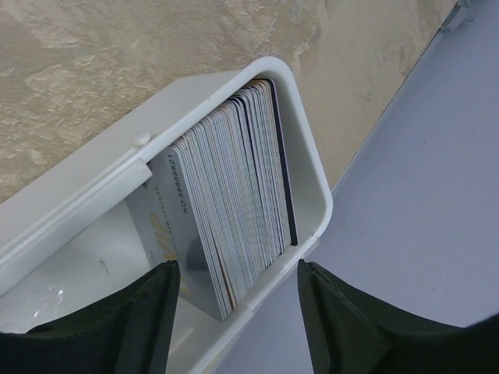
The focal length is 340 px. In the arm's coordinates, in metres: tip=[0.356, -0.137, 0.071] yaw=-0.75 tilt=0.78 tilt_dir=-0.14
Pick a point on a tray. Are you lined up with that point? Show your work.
Tray: at (47, 234)
Where the gripper would land if it went straight down: (230, 269)
Error right in the image: about -0.067 m
Error up in the image: about 0.039 m
Image right, in the arm's axes = (cos(yaw), sin(yaw)) = (cos(-0.75), sin(-0.75)) = (0.732, -0.682)
Image up, in the arm's axes = (-sin(yaw), cos(yaw)) = (0.682, 0.732)
Move = error right * image right + error up * image up = -0.067 * (0.732, -0.682) + 0.039 * (0.682, 0.732) = (-0.022, 0.074) m
Goal = tip + move = (0.356, -0.137) + (-0.022, 0.074) = (0.334, -0.063) m
Length of the move = sqrt((-0.022)^2 + 0.074^2) = 0.077 m
Lined up (within 0.02 m)? 0.077 >= 0.02, so no
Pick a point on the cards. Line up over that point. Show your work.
Cards: at (242, 195)
Where the gripper would land if it went straight down: (230, 269)
Error right in the image: about 0.008 m
Error up in the image: about 0.033 m
Image right, in the arm's axes = (cos(yaw), sin(yaw)) = (cos(-0.75), sin(-0.75)) = (0.732, -0.682)
Image up, in the arm's axes = (-sin(yaw), cos(yaw)) = (0.682, 0.732)
Move = error right * image right + error up * image up = 0.008 * (0.732, -0.682) + 0.033 * (0.682, 0.732) = (0.028, 0.019) m
Goal = tip + move = (0.356, -0.137) + (0.028, 0.019) = (0.384, -0.118) m
Length of the move = sqrt(0.028^2 + 0.019^2) = 0.034 m
Already lined up (within 0.02 m)? 0.034 >= 0.02, so no
